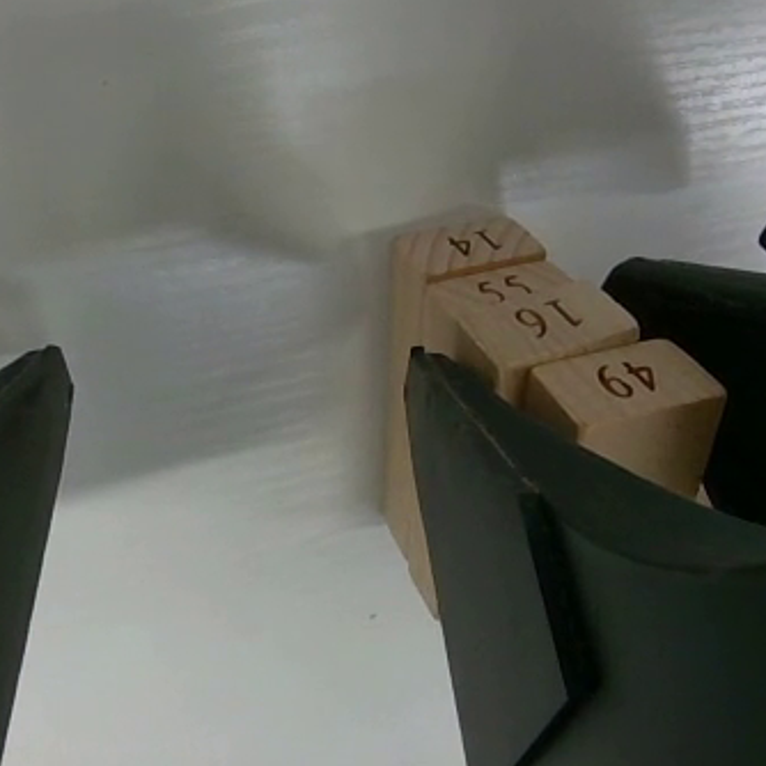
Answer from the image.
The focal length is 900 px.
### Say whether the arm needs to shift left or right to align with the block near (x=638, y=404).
right

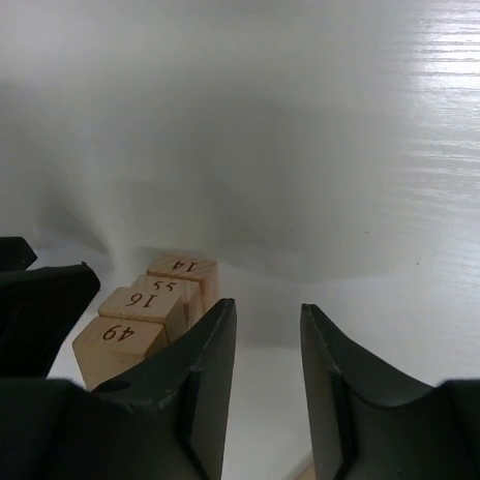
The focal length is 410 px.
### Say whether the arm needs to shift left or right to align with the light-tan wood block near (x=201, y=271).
left

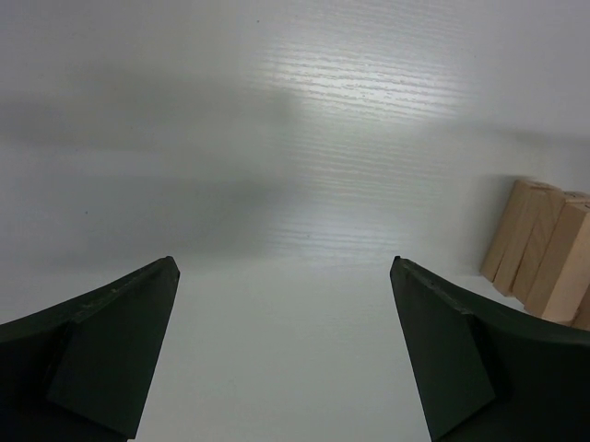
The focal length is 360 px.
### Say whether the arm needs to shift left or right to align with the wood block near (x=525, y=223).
right

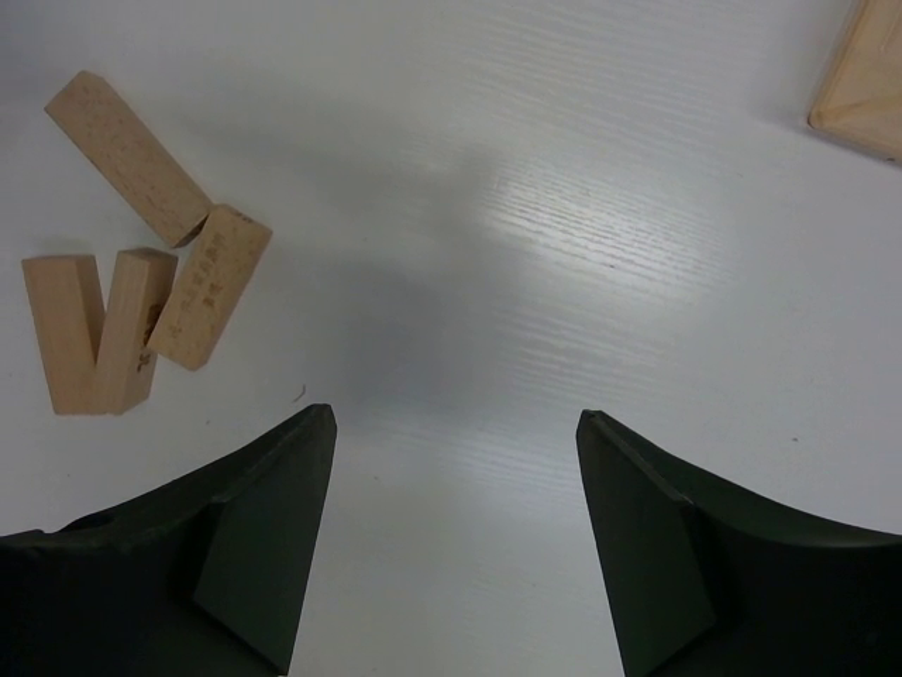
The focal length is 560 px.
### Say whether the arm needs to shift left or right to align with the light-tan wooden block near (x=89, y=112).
left

